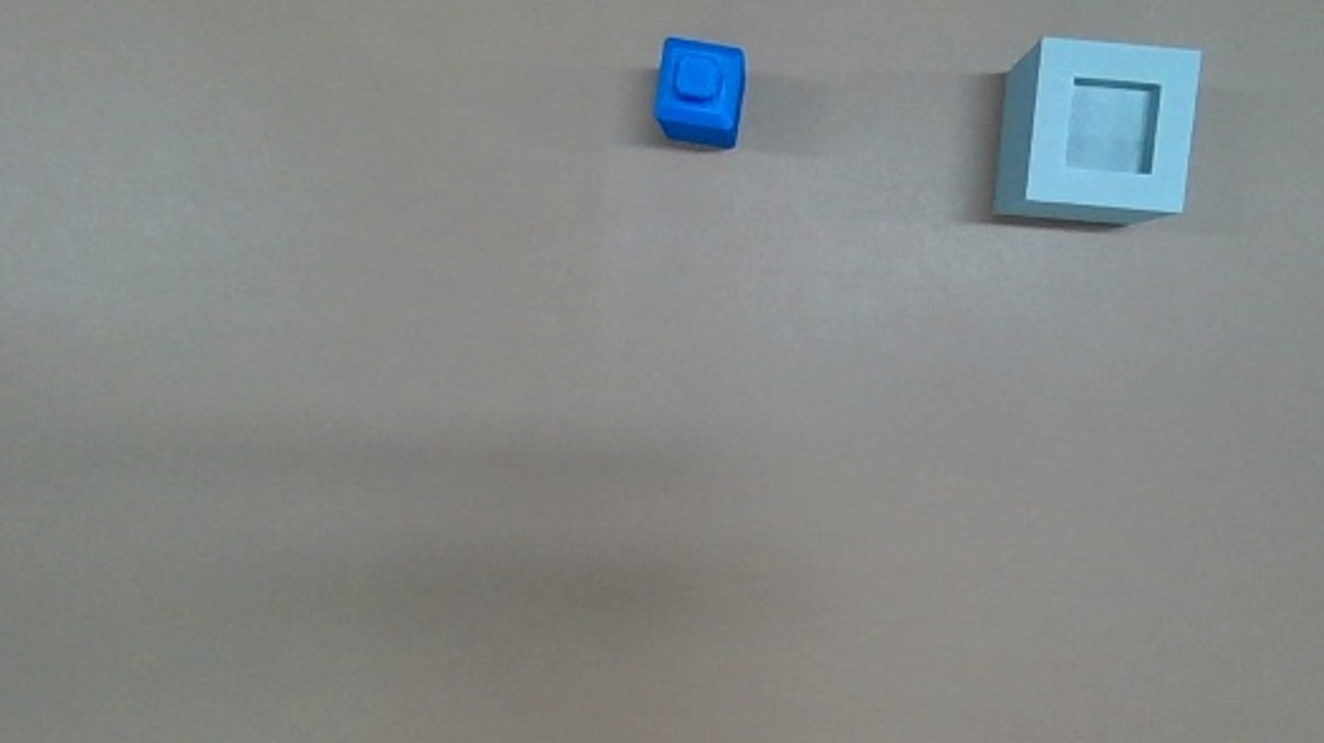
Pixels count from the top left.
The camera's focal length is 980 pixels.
Input: the blue block at column 701, row 77 how wide
A: 2cm
B: 1cm
C: 5cm
D: 3cm
Output: C
Input: In this picture, how far from the camera is the blue block at column 701, row 77?
A: 80cm
B: 54cm
Output: B
